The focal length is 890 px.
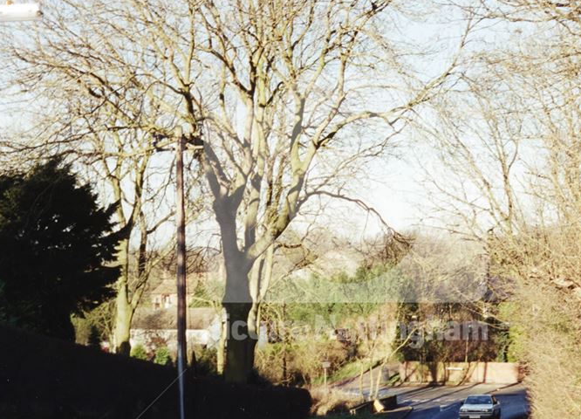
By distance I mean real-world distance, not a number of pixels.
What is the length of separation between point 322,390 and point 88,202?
70.7ft

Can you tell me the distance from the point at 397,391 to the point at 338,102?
46.1 meters

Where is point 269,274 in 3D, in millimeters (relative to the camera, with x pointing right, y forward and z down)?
(-760, 33297, 2429)

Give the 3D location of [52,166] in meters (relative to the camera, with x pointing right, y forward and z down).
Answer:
(-6.93, 26.43, -1.26)

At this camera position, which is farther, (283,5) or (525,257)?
(283,5)

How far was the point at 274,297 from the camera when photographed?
5432cm

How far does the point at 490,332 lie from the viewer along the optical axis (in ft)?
228

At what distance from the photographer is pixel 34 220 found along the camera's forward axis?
27677 mm

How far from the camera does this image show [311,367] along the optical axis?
171ft

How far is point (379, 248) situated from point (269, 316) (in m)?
26.8

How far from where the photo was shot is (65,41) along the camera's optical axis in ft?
78.3

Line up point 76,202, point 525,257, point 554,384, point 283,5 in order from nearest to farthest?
point 525,257, point 554,384, point 283,5, point 76,202

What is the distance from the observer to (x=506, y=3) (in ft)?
43.8

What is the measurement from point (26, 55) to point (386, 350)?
3137 centimetres

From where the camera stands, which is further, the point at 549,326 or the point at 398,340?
the point at 398,340

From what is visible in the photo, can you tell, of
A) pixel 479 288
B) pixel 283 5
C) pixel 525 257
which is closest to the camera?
pixel 525 257

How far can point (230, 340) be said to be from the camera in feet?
91.4

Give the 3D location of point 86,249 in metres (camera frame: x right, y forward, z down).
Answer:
(-6.67, 29.63, 1.30)

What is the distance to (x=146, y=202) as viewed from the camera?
110 feet

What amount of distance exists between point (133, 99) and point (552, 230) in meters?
13.3

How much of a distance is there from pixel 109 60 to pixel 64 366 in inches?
343

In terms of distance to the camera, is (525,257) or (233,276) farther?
(233,276)

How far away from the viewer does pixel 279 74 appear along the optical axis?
25.8m
